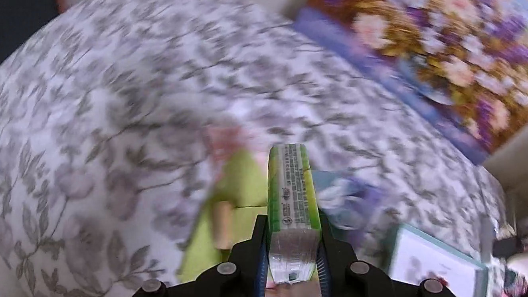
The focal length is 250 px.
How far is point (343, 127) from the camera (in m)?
0.389
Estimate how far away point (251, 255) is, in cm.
8.6
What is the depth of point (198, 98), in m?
0.318
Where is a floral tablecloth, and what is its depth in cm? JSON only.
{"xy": [103, 109], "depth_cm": 26.2}
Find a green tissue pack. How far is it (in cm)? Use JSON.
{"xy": [292, 193], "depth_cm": 10.7}
